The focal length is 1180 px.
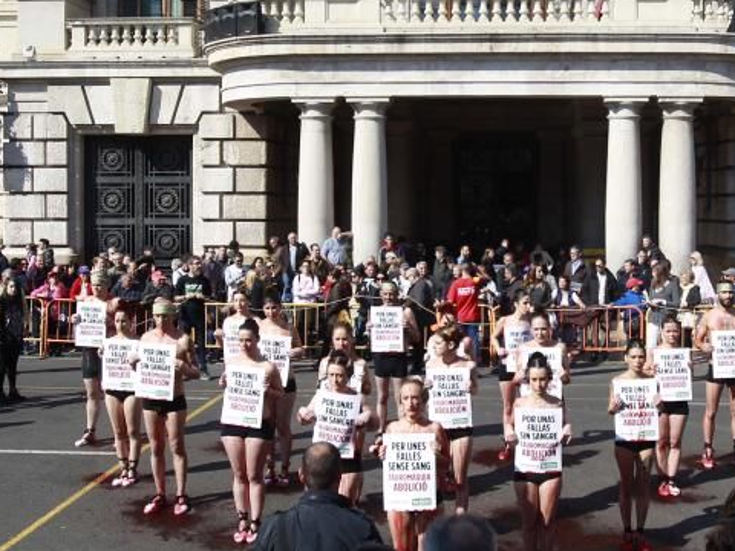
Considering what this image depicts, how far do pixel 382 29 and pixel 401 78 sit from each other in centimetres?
102

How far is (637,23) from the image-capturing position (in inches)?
908

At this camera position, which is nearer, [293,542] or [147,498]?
[293,542]

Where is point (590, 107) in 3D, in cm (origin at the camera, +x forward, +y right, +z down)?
(2756, 524, -394)

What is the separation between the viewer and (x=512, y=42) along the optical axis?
75.5 ft

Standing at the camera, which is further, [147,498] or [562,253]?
[562,253]

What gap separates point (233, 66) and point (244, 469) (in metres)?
15.7

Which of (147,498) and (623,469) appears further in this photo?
(147,498)

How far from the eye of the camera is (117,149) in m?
27.4

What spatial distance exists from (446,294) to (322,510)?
1493 cm

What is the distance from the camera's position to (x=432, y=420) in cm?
1059

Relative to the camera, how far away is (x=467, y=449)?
34.2ft

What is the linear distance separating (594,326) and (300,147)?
24.3ft

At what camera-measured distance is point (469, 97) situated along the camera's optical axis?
77.0 ft

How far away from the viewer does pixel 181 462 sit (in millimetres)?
11175

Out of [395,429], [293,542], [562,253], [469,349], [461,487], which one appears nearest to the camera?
[293,542]

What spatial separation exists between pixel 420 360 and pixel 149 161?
12.3 m

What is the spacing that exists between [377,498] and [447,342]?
1.80 m

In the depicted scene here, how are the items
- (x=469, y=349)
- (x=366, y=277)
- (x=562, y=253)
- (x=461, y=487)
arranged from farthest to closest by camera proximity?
(x=562, y=253)
(x=366, y=277)
(x=469, y=349)
(x=461, y=487)

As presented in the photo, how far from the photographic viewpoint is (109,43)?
26943 millimetres

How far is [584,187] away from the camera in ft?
92.8

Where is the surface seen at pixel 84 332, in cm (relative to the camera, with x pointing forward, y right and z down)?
(1393, -326, 67)

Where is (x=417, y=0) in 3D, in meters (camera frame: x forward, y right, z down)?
(23.51, 1.00, -5.45)
